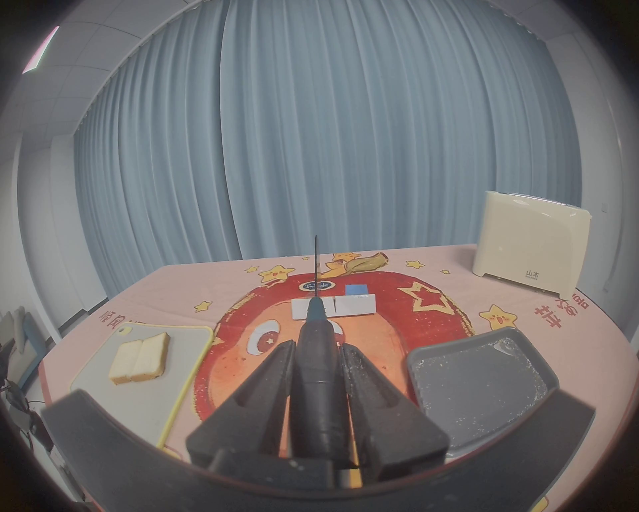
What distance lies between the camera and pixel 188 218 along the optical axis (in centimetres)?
100.1

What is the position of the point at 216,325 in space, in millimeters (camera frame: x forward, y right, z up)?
(232, -159, -107)

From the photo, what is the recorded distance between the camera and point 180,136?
777 millimetres

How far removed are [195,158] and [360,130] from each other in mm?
961

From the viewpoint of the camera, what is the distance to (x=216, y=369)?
0.16 m

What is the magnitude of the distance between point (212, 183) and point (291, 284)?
2.979 feet

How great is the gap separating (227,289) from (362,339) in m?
0.28

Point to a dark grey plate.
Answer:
[479, 384]

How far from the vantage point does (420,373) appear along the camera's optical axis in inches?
5.00

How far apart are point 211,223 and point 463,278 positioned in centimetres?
121.2

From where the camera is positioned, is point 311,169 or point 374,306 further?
point 311,169

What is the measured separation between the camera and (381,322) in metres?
0.21

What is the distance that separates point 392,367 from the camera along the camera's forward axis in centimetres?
15.0

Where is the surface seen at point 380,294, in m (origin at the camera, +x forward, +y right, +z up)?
(0.270, 0.100, -0.063)

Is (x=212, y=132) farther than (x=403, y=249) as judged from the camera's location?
Yes

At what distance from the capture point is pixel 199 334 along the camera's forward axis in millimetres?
211

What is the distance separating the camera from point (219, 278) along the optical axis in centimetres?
39.0

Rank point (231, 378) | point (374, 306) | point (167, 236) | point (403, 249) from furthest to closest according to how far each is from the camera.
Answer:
1. point (167, 236)
2. point (403, 249)
3. point (374, 306)
4. point (231, 378)
